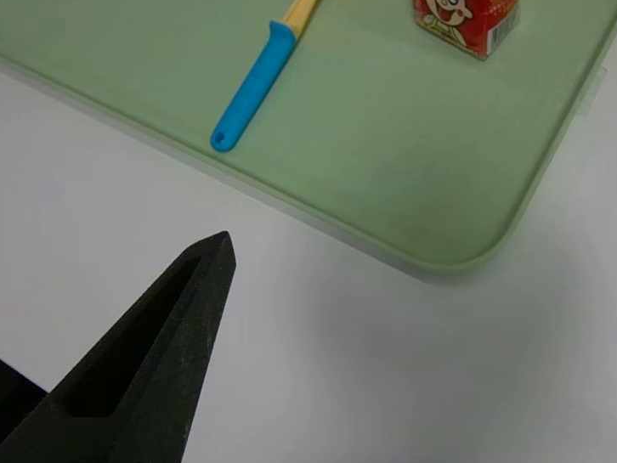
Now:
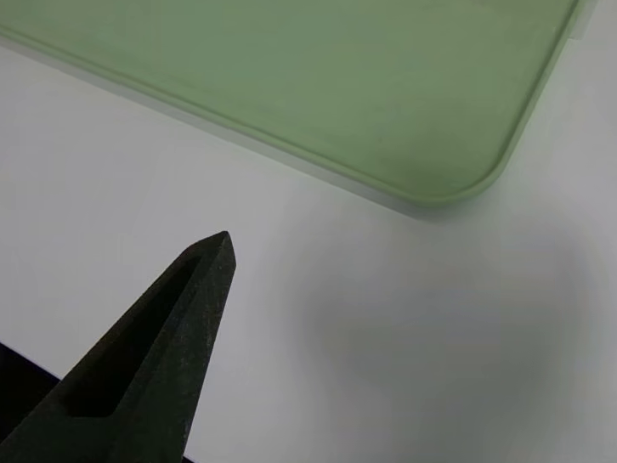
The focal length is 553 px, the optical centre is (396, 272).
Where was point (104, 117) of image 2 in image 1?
[129, 166]
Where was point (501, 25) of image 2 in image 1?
[511, 99]
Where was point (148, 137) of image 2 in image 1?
[171, 187]
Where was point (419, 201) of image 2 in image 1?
[428, 266]
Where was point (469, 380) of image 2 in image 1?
[469, 440]
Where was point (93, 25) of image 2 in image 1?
[123, 76]
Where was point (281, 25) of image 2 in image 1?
[302, 86]
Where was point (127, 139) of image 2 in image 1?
[151, 189]
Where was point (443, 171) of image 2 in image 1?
[451, 237]
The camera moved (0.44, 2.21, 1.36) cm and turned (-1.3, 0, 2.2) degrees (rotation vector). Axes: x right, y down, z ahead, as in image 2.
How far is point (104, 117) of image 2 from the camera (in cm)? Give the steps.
In image 1: (129, 166)
Lens distortion: small
Corrected for the turn = (129, 166) rotated by (1.3, 0, -2.2) degrees = (124, 163)
Parallax in y = 163 - 117 = 46 px
Pixels from centre = 163 - 272 = -109 px
Depth = (focal length * move down - pixels from centre * move ahead) / parallax = (553 * 2.21 - (-109) * 1.36) / 46 = (1222.13 - (-148.24)) / 46 = 1370.37 / 46 = 29.8 cm
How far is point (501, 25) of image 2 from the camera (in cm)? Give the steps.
In image 1: (511, 99)
Lens distortion: small
Corrected for the turn = (511, 99) rotated by (1.3, 0, -2.2) degrees = (505, 81)
Parallax in y = 81 - 25 = 56 px
Pixels from centre = 81 - 272 = -191 px
Depth = (focal length * move down - pixels from centre * move ahead) / parallax = (553 * 2.21 - (-191) * 1.36) / 56 = (1222.13 - (-259.76)) / 56 = 1481.89 / 56 = 26.5 cm
